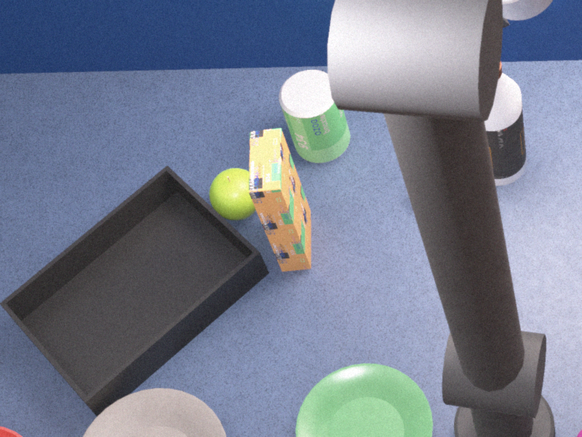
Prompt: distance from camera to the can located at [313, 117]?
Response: The can located at [313, 117] has a depth from the camera of 5 feet.

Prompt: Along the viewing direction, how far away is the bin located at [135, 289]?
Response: The bin located at [135, 289] appears at a camera distance of 5 feet.

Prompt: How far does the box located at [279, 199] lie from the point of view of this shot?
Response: Looking through the camera, the box located at [279, 199] is about 5 feet away.

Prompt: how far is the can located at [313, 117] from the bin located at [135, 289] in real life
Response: Going straight from the bin located at [135, 289] to the can located at [313, 117] covers 1 foot.

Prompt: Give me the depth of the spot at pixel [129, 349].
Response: The distance from the camera to the spot at pixel [129, 349] is 5 feet.

